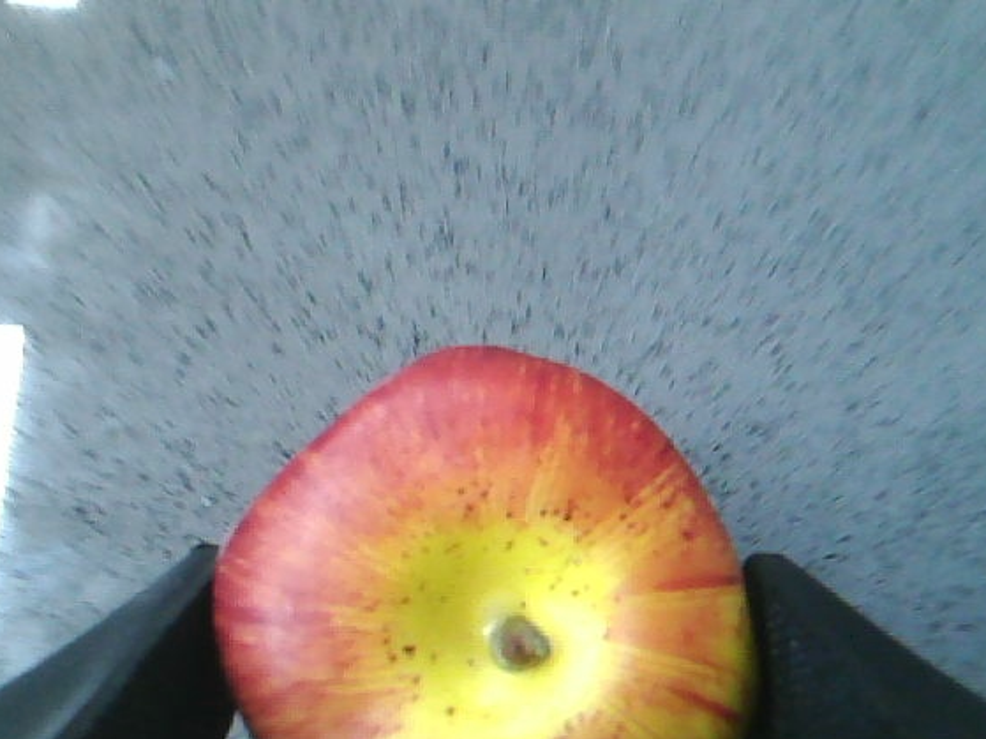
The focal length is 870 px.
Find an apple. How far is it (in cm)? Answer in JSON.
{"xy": [484, 630], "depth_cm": 9.5}
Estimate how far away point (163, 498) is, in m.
0.23
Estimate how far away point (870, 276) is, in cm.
26.7
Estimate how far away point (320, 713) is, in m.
0.09
